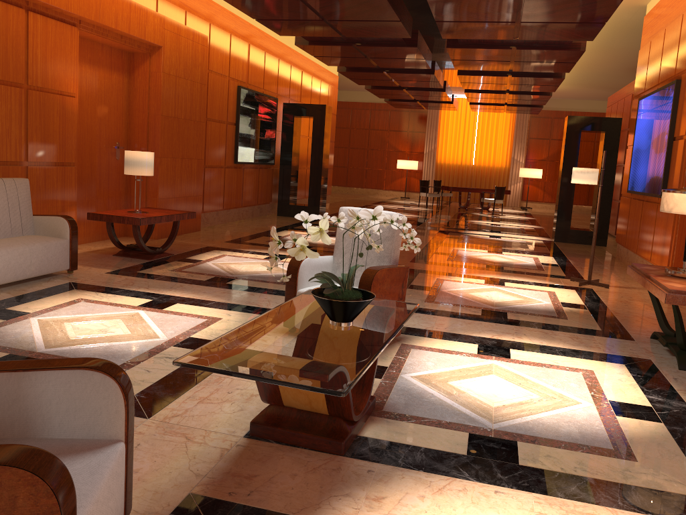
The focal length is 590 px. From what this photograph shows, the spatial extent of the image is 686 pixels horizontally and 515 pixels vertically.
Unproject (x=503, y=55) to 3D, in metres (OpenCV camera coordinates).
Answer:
(2.74, -3.03, 10.14)

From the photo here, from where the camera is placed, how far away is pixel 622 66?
15137 mm

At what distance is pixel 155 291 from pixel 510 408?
349 cm

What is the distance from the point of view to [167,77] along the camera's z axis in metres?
8.50

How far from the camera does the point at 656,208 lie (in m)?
7.80

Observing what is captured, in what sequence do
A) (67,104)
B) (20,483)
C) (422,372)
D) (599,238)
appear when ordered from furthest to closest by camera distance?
(599,238), (67,104), (422,372), (20,483)

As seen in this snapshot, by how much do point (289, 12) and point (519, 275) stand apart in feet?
15.4

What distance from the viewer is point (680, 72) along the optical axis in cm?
734

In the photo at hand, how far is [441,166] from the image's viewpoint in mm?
23667

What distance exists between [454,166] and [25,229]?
19.4m

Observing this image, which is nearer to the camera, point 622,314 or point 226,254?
point 622,314

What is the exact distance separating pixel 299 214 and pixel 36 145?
180 inches

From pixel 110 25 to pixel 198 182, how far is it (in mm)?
3063

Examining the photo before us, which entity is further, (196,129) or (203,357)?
(196,129)

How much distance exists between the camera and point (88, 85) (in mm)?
7679

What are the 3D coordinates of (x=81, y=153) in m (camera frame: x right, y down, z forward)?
(-3.38, -1.04, 7.67)

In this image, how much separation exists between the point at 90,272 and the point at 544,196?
19.8 meters

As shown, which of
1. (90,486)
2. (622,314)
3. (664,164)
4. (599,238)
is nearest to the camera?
(90,486)

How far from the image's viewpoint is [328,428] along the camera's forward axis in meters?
2.79

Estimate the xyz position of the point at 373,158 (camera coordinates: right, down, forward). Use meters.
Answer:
(1.25, -3.08, 24.35)

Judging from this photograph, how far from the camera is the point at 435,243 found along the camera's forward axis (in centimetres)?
1035

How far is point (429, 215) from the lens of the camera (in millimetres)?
16242

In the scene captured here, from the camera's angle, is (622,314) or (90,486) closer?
(90,486)
